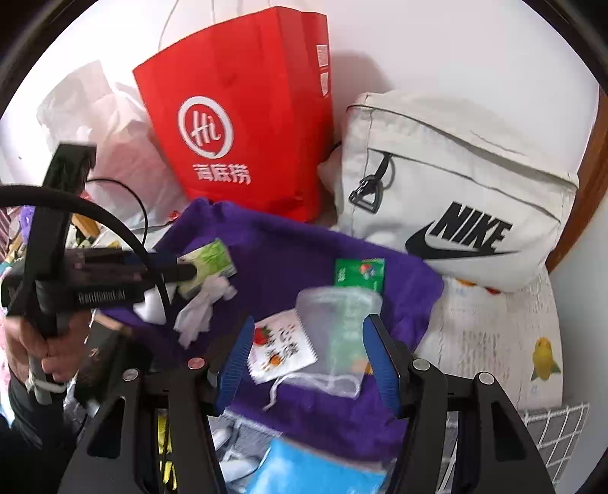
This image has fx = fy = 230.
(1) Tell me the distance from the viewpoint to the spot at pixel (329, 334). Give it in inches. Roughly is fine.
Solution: Roughly 9 in.
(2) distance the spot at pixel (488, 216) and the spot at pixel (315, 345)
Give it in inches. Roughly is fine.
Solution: 9 in or so.
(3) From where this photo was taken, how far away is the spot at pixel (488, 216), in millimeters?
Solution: It's 184 mm away.
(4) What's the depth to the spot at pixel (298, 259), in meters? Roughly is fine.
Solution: The spot at pixel (298, 259) sits about 0.28 m away.
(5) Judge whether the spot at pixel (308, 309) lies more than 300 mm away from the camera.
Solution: nope
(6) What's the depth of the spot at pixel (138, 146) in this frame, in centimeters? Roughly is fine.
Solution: 27 cm.
